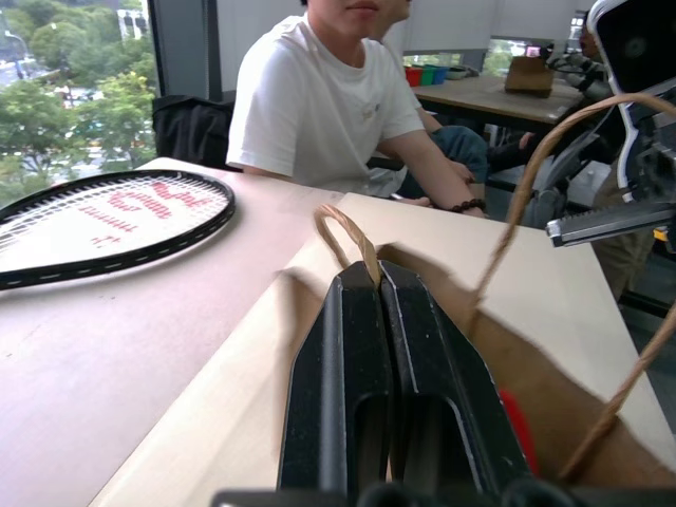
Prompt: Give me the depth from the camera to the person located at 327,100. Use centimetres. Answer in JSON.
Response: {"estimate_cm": 81.9}

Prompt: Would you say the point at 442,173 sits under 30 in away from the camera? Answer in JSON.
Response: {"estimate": false}

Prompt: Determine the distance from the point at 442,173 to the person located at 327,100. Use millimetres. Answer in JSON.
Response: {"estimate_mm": 312}

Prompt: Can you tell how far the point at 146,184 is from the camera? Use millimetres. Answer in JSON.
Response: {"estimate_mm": 632}

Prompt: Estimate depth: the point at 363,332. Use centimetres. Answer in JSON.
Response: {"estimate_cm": 6.8}

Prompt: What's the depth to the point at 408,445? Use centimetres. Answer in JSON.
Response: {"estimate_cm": 6.5}

